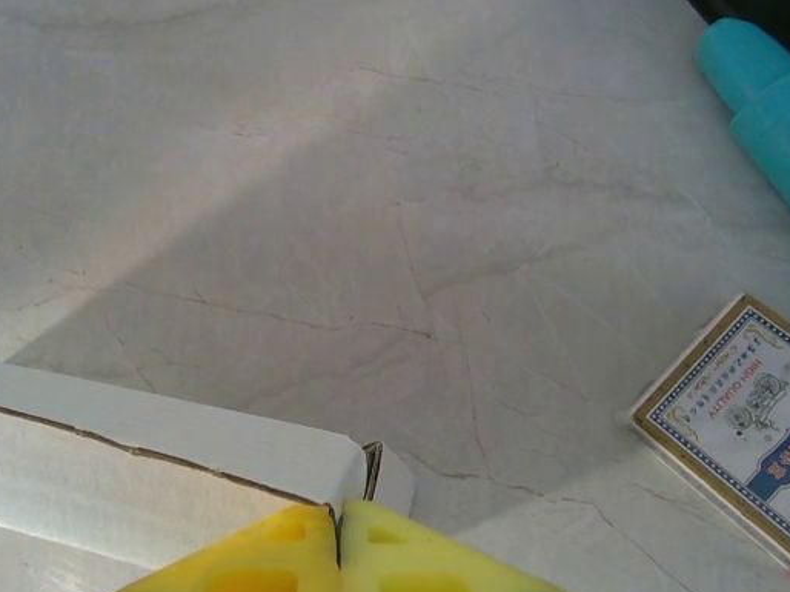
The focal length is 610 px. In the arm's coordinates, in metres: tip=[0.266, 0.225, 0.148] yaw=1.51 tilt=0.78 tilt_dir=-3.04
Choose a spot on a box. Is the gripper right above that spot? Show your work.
Box: at (120, 429)
Where the gripper would land: (395, 514)
Error right in the image ≈ -0.035 m
Error up in the image ≈ 0.017 m
Image right, in the arm's axes = (cos(yaw), sin(yaw)) = (cos(1.51), sin(1.51)) = (0.061, 0.998)
Image up, in the arm's axes = (-sin(yaw), cos(yaw)) = (-0.998, 0.061)
Move = error right × image right + error up × image up = -0.035 × (0.061, 0.998) + 0.017 × (-0.998, 0.061) = (-0.019, -0.034) m
Target = tip + move = (0.266, 0.225) + (-0.019, -0.034) = (0.247, 0.191) m
Length of the move = √((-0.019)² + (-0.034)²) = 0.039 m
Lined up (within 0.02 m)? 0.039 ≥ 0.02, so no
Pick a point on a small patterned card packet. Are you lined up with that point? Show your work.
Small patterned card packet: at (750, 429)
Where the gripper would land: (395, 514)
Error right in the image ≈ 0.116 m
Error up in the image ≈ 0.026 m
Image right, in the arm's axes = (cos(yaw), sin(yaw)) = (cos(1.51), sin(1.51)) = (0.061, 0.998)
Image up, in the arm's axes = (-sin(yaw), cos(yaw)) = (-0.998, 0.061)
Move = error right × image right + error up × image up = 0.116 × (0.061, 0.998) + 0.026 × (-0.998, 0.061) = (-0.019, 0.117) m
Target = tip + move = (0.266, 0.225) + (-0.019, 0.117) = (0.247, 0.342) m
Length of the move = √((-0.019)² + 0.117²) = 0.119 m
Lined up (within 0.02 m)? 0.119 ≥ 0.02, so no
